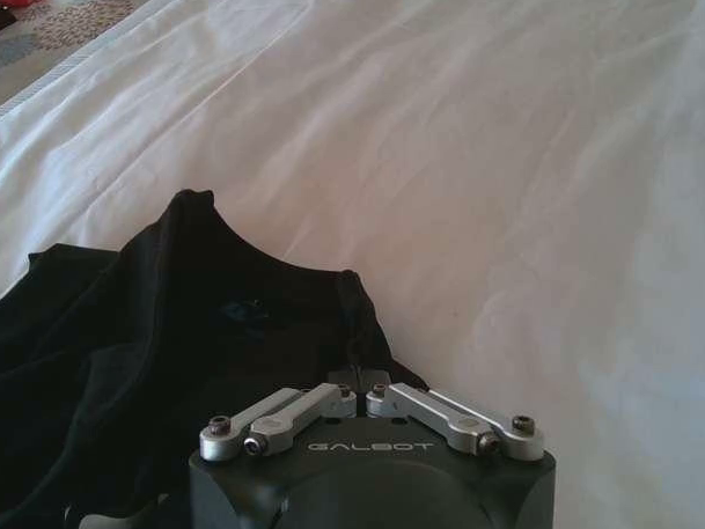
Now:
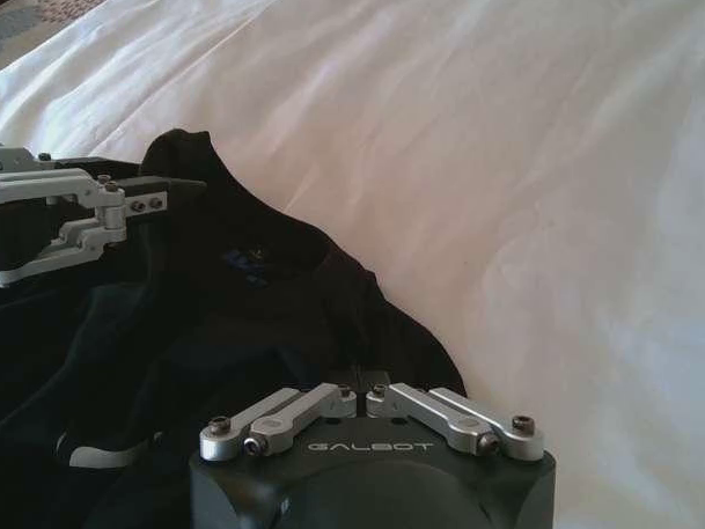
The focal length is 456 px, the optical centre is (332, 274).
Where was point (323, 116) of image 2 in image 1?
[316, 165]
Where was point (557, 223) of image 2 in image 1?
[542, 273]
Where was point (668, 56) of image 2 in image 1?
[642, 105]
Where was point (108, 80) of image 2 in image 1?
[107, 128]
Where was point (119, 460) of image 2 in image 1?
[125, 524]
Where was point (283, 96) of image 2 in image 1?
[277, 145]
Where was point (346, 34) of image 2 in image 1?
[337, 81]
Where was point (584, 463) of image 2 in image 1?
[572, 516]
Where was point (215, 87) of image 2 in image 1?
[212, 136]
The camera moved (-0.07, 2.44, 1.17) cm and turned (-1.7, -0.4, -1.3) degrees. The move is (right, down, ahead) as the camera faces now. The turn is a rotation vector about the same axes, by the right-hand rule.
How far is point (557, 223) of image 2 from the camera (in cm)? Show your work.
Match in image 1: (542, 273)
Lens distortion: small
With the camera's turn undone = (542, 273) rotated by (1.7, 0.4, 1.3) degrees = (546, 264)
Shift in y = 264 - 223 = 41 px
Pixels from centre = 264 - 274 = -10 px
Depth = (focal length * move down - pixels from centre * move ahead) / shift = (456 * 2.44 - (-10) * 1.17) / 41 = (1112.64 - (-11.7)) / 41 = 1124.34 / 41 = 27.4 cm
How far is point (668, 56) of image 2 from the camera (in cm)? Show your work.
Match in image 1: (642, 105)
Lens distortion: small
With the camera's turn undone = (642, 105) rotated by (1.7, 0.4, 1.3) degrees = (654, 96)
Shift in y = 96 - 56 = 40 px
Pixels from centre = 96 - 274 = -178 px
Depth = (focal length * move down - pixels from centre * move ahead) / shift = (456 * 2.44 - (-178) * 1.17) / 40 = (1112.64 - (-208.26)) / 40 = 1320.9 / 40 = 33.0 cm
